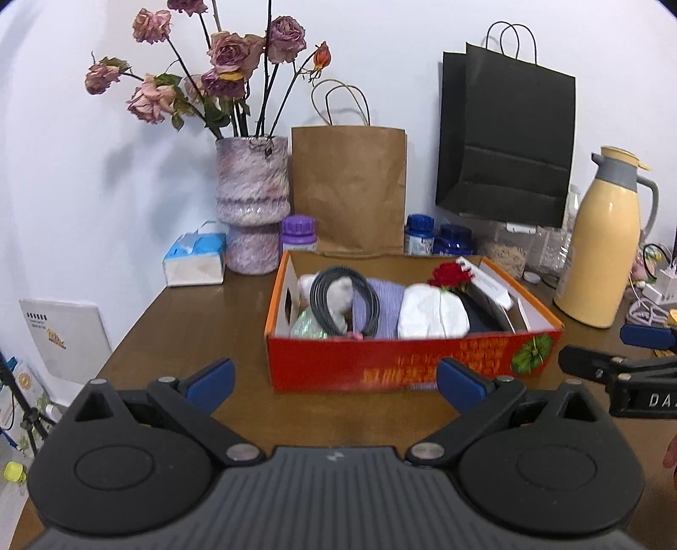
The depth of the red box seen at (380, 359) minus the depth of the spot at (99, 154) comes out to -9 in.
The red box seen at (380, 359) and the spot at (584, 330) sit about 16 in from each other.
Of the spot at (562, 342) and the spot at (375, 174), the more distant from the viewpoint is the spot at (375, 174).
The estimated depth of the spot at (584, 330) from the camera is 16 in.
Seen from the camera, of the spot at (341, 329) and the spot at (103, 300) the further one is the spot at (103, 300).
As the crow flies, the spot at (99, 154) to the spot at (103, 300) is 15 in.
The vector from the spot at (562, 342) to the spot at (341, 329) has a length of 13 in.
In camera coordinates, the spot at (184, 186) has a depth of 23 in.
